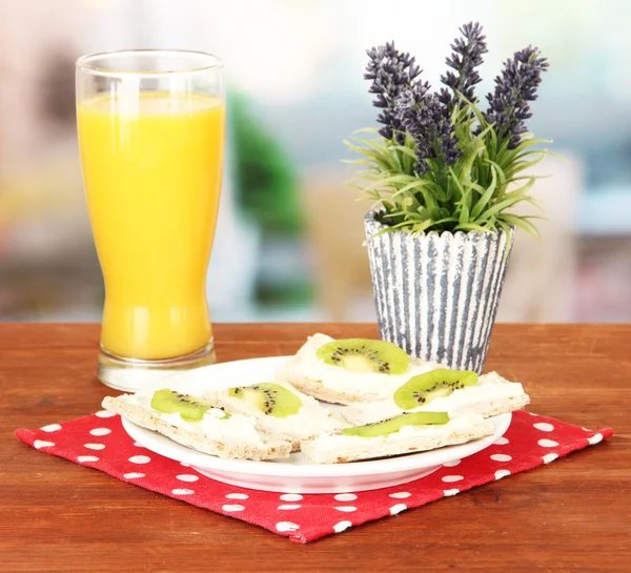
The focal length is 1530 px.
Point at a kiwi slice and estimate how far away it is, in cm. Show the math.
Location: (398, 424)
Opposite edges: (342, 433), (448, 414)
Apparent span = √((448 − 342)² + (433 − 414)²) = 108 px
True span ≈ 4.9 cm
Depth = focal length × true span ÷ apparent span = 1530 × 4.9 ÷ 108 = 69.4 cm
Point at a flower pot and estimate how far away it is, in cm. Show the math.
Location: (438, 291)
Opposite edges: (370, 211), (486, 354)
Apparent span = √((486 − 370)² + (354 − 211)²) = 184 px
True span ≈ 10.1 cm
Depth = focal length × true span ÷ apparent span = 1530 × 10.1 ÷ 184 = 84.0 cm
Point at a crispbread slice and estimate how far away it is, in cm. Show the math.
Location: (391, 445)
Opposite edges: (305, 453), (494, 430)
Apparent span = √((494 − 305)² + (453 − 430)²) = 190 px
True span ≈ 8.6 cm
Depth = focal length × true span ÷ apparent span = 1530 × 8.6 ÷ 190 = 69.3 cm
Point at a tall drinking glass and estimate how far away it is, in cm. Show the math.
Location: (153, 202)
Opposite edges: (149, 50), (153, 375)
Apparent span = √((153 − 149)² + (375 − 50)²) = 325 px
True span ≈ 18.3 cm
Depth = focal length × true span ÷ apparent span = 1530 × 18.3 ÷ 325 = 86.2 cm
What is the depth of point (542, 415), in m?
0.816
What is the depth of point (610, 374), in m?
0.895
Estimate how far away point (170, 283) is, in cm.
87.4
